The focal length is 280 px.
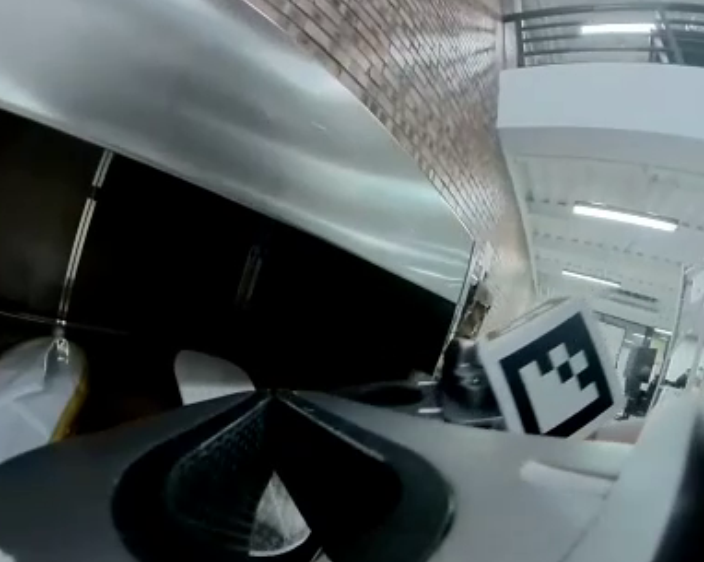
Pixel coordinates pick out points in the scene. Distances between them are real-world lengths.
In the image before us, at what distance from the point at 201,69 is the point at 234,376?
0.392 meters

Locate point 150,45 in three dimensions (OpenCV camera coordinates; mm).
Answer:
(-59, -77, 55)

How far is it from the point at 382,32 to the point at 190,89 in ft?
3.958

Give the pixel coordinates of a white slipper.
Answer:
[10, 411]

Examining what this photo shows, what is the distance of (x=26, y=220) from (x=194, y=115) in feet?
1.514

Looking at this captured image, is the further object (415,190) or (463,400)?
(415,190)

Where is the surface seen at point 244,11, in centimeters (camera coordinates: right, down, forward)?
(-3.3, -10.3, 7.3)

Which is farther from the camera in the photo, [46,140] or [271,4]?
[271,4]

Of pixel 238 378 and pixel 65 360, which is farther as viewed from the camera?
pixel 238 378

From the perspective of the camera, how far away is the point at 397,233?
0.196 meters

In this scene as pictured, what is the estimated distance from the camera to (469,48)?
1519 millimetres

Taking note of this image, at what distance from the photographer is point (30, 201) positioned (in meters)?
0.229

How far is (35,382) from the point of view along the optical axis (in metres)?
0.135

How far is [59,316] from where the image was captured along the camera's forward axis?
29.9 cm

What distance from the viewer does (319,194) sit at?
0.130m

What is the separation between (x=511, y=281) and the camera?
7.839 feet

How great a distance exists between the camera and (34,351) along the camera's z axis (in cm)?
16.3

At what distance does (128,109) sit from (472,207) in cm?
200.3
